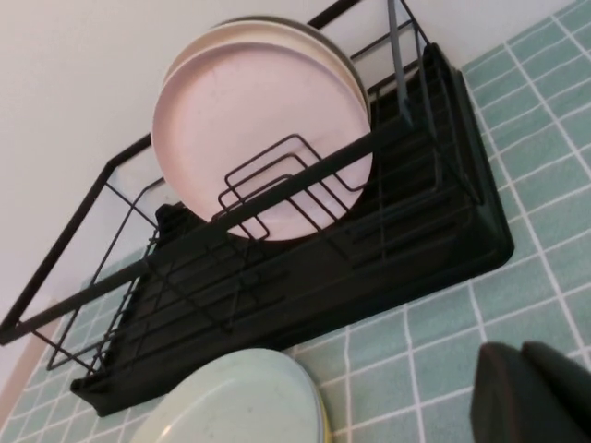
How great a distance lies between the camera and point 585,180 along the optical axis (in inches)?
14.73

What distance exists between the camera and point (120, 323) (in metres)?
0.63

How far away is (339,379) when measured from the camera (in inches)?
15.24

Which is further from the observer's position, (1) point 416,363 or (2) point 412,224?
(2) point 412,224

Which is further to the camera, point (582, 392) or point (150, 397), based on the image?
point (150, 397)

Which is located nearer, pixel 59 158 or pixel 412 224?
pixel 412 224

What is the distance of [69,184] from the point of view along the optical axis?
0.75 meters

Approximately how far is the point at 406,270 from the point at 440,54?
0.25 m

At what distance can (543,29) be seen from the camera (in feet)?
1.71

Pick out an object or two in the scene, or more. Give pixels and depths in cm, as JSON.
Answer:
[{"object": "rack", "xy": [416, 231], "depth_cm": 39.0}, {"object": "tiled table", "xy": [546, 185], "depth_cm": 39.3}]

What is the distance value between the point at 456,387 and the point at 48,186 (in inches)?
24.49

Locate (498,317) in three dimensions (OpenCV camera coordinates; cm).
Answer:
(12.9, 5.5, 34.4)

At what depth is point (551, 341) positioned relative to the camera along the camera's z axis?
0.31 m

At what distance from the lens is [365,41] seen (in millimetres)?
565

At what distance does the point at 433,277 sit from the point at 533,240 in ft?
0.22

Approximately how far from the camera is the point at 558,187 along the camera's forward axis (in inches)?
15.13

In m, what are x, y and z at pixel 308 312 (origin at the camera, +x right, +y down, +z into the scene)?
(0.016, 0.065, 0.427)

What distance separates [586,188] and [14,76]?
23.63 inches
